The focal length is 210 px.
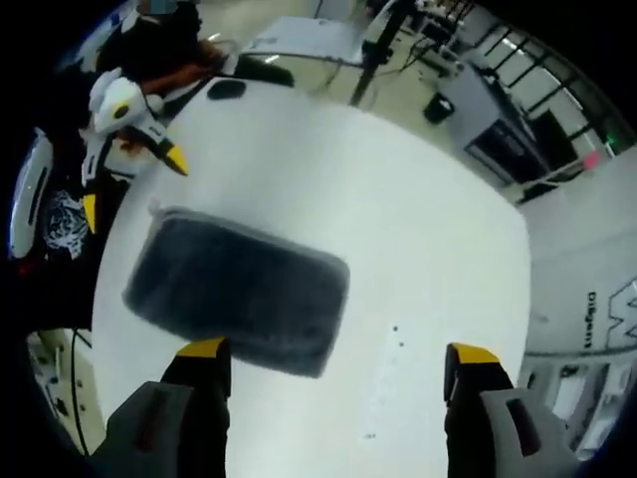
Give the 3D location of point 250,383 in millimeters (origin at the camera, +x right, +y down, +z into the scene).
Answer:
(-124, 208, 259)

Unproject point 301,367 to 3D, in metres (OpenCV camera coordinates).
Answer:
(-0.043, 0.171, 0.266)

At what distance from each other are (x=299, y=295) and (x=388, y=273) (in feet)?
0.536

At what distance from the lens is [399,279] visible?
36.1cm

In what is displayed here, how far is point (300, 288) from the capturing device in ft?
0.943

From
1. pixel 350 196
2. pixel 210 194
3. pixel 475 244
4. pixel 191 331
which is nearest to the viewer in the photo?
pixel 191 331

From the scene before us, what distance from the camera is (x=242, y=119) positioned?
35.8 centimetres

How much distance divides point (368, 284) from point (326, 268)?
0.085 m

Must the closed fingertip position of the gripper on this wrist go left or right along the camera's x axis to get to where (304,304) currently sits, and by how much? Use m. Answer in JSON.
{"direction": "left", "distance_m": 0.048}

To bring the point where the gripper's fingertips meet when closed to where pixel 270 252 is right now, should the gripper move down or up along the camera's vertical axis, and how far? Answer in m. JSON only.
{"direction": "up", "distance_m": 0.049}

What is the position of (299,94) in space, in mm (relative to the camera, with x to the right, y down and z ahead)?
(-78, -375, 412)

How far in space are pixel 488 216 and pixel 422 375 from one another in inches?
18.31

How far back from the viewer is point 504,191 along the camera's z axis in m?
1.768

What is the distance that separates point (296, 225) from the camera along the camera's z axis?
1.101ft

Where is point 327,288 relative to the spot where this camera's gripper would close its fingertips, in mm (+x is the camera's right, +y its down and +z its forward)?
(-15, 2, 169)

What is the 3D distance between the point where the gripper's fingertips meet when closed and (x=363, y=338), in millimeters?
218

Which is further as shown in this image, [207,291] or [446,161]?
[446,161]

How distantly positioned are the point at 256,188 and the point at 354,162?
198 mm

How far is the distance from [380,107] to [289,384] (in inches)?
79.38

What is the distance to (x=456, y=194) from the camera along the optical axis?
0.461 metres

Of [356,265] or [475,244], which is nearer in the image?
[356,265]

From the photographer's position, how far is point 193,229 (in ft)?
0.862

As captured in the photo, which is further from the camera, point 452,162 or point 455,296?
point 452,162

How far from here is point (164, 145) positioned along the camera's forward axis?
0.201 m

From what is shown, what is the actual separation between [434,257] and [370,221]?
155mm

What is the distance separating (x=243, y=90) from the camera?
0.363 m

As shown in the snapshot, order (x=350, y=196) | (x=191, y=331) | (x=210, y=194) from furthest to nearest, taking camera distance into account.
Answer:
(x=350, y=196) > (x=210, y=194) > (x=191, y=331)
